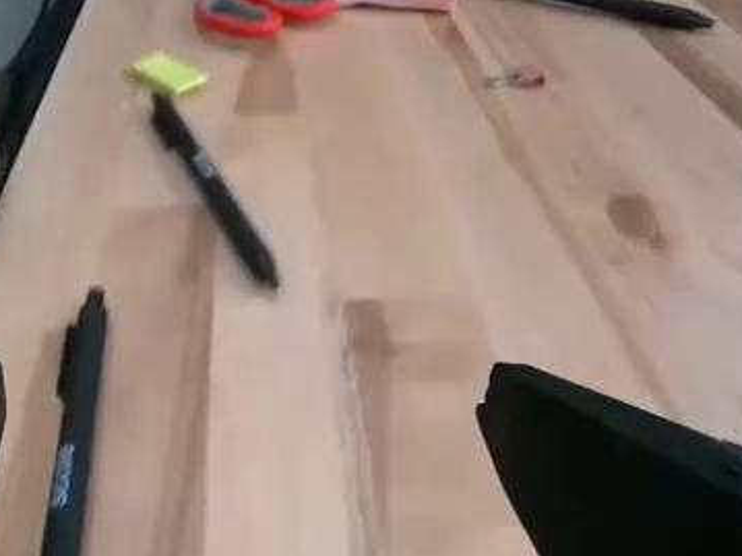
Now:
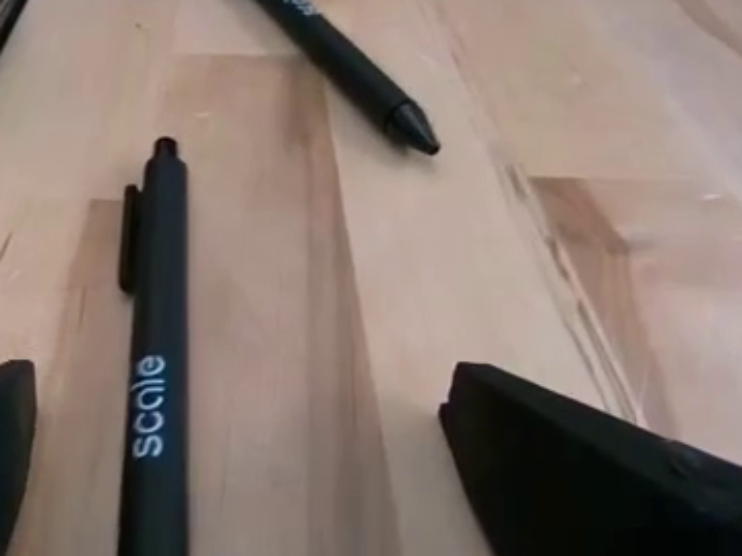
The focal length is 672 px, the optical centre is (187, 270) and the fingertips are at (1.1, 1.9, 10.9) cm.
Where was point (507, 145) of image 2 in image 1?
[335, 273]
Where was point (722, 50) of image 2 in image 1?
[518, 183]
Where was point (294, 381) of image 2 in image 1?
[157, 458]
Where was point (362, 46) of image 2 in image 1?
[244, 203]
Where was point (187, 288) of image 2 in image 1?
[98, 396]
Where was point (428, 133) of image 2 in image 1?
[273, 275]
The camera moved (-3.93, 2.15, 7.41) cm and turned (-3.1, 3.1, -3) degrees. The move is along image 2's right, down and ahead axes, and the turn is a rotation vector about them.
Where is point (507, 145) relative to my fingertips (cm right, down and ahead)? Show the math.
Match in image 1: (335, 273)
Lens distortion: small
With the camera's turn undone = (335, 273) rotated by (3.1, -3.1, 3) degrees = (298, 244)
Shift in x = 298 - 507 = -209 px
Pixels from centre = 298 - 187 = 111 px
Depth = (focal length · move right - pixels from centre · move ahead) / shift = (672 · (-3.93) - 111 · 7.41) / (-209) = (-2640.96 - 822.51) / (-209) = -3463.47 / (-209) = 16.6 cm
Right of the camera = (x - centre x) · depth / focal length = (507 - 187) · 16.6 / 672 = 7.9 cm
Down from the camera = (y - centre y) · depth / focal length = (145 - 270) · 16.6 / 672 = -3.1 cm
Offset = (right, down, depth) - fingertips = (7.9, -3.1, 16.6) - (1.1, 1.9, 10.9) = (6.8, -5.0, 5.7) cm
Between the fingers? no
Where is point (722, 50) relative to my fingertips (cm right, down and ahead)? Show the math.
Match in image 1: (518, 183)
Lens distortion: small
With the camera's turn undone = (518, 183) rotated by (3.1, -3.1, 3) degrees = (481, 165)
Shift in x = 481 - 722 = -241 px
Pixels from centre = 481 - 187 = 294 px
Depth = (focal length · move right - pixels from centre · move ahead) / shift = (672 · (-3.93) - 294 · 7.41) / (-241) = (-2640.96 - 2178.54) / (-241) = -4819.5 / (-241) = 20.0 cm
Right of the camera ≈ 16.1 cm
Down from the camera ≈ -6.6 cm
Offset = (right, down, depth) - fingertips = (16.1, -6.6, 20.0) - (1.1, 1.9, 10.9) = (15.0, -8.5, 9.1) cm
Between the fingers? no
